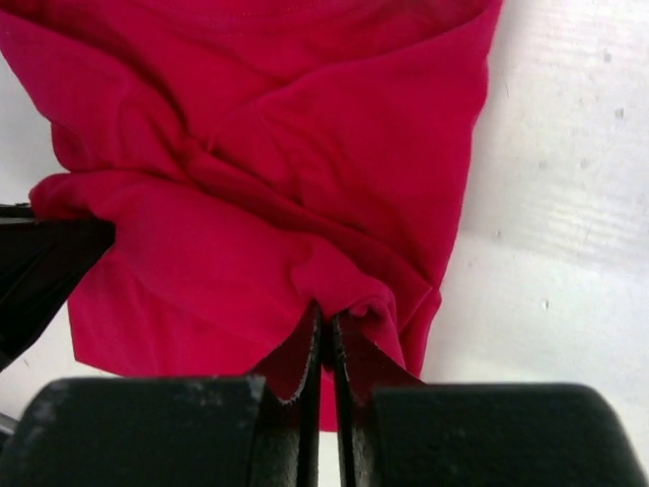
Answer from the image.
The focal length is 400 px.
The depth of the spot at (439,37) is 0.134 m.
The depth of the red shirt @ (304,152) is 0.169 m.
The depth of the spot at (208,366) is 0.224 m.
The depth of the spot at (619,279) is 0.167 m.
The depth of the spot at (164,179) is 0.191 m.
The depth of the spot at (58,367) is 0.356 m.
